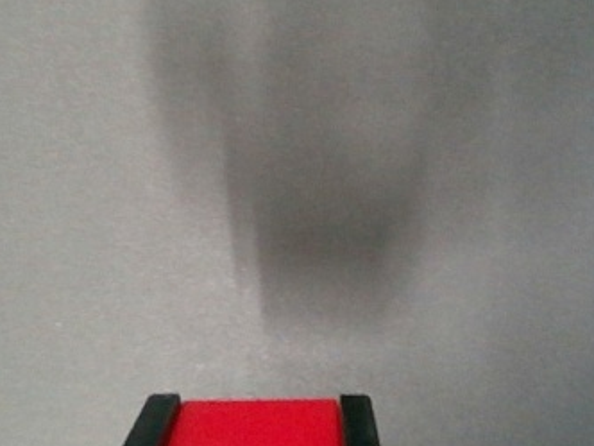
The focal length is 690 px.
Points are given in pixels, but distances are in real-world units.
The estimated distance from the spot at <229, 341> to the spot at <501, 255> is 0.08 m.
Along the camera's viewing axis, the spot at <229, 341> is 0.21 m out.
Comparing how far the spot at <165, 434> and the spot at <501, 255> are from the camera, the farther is the spot at <501, 255>.
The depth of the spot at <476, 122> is 0.18 m.
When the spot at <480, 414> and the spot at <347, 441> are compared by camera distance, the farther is the spot at <480, 414>.
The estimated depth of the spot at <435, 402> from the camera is 0.21 m.
